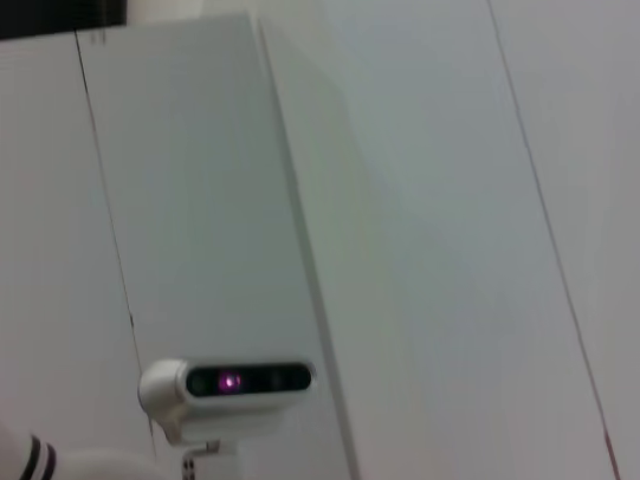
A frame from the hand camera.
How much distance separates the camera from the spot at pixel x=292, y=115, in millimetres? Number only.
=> 1205
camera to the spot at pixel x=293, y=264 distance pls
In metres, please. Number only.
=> 1.260
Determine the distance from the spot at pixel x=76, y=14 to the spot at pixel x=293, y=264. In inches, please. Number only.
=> 112.4
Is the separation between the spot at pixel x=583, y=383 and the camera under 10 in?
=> no
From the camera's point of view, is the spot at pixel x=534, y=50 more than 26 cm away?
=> yes
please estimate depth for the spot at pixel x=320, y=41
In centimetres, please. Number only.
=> 100.2
